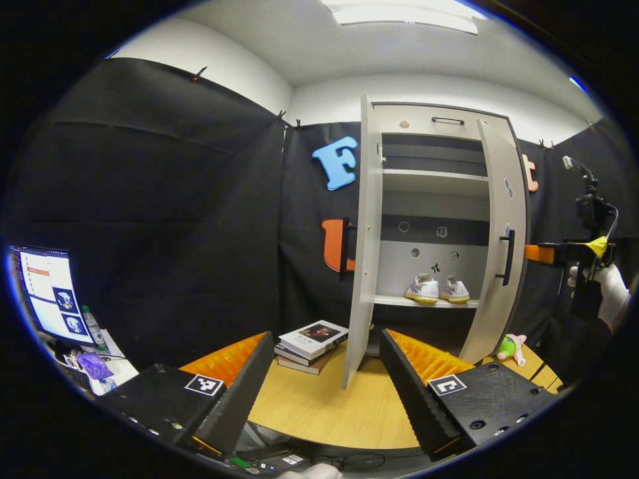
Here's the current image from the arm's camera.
How far back from the lens is point column 321, row 317, in meters? Just the number.
1.113

Along the viewing direction, how far away is point column 510, row 254, in meters? Just the number.
0.405

Is point column 448, row 130 in excess of 0.2 metres from the lens? Return a boolean.
true

How far back from the lens is point column 347, row 372, in meters? Just the number.
0.409

Quick one: depth of point column 296, row 96, in meters? Just the number.
1.537

Point column 458, row 220 is less than 0.6 metres from camera, true? Return a boolean.
false

